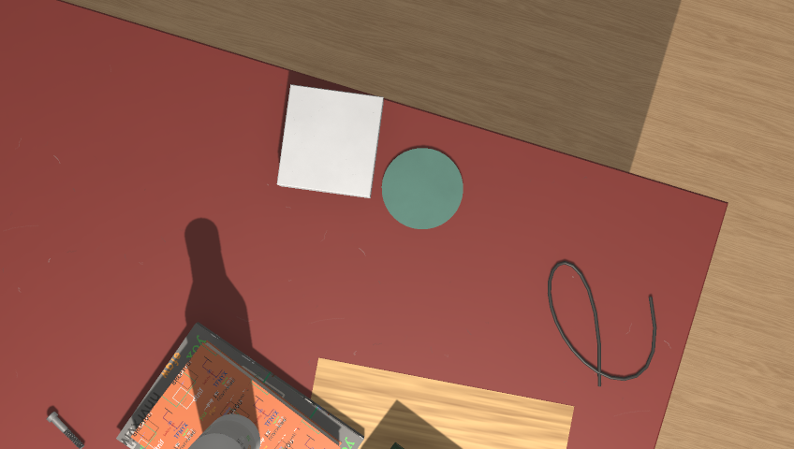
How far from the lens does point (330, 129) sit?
45.88 inches

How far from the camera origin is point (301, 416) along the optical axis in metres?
1.18

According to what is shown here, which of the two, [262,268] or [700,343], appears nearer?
[262,268]

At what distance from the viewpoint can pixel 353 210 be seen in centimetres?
120.9

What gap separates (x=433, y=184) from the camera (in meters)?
1.21

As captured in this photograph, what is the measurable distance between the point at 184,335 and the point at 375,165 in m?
0.29

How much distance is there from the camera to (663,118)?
6.954 feet

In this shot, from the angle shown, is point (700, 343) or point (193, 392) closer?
point (193, 392)

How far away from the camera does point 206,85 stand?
47.65 inches

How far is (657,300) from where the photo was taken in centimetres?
121.0

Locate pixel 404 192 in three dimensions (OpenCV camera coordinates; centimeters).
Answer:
(0.8, -3.6, 120.6)

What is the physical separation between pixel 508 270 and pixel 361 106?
24.8cm

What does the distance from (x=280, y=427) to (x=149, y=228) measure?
0.876ft

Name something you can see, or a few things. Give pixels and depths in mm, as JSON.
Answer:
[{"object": "book", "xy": [220, 396], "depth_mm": 1163}]

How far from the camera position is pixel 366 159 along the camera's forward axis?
3.823ft

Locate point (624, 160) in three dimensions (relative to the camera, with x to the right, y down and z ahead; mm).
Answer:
(449, -126, 2118)

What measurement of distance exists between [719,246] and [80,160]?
134.9 cm

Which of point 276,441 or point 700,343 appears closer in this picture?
point 276,441
